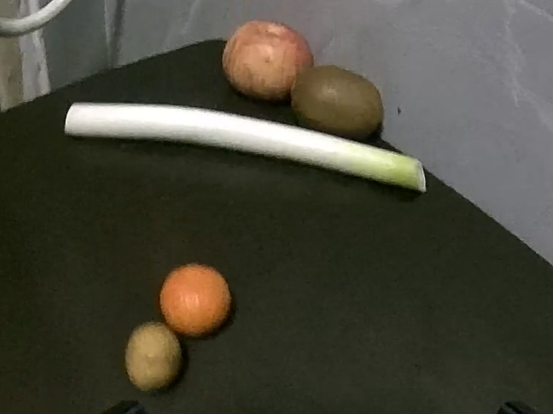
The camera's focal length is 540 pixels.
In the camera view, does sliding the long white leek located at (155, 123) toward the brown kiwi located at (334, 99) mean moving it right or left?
right
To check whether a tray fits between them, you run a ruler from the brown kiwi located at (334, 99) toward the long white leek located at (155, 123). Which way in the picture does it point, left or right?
left
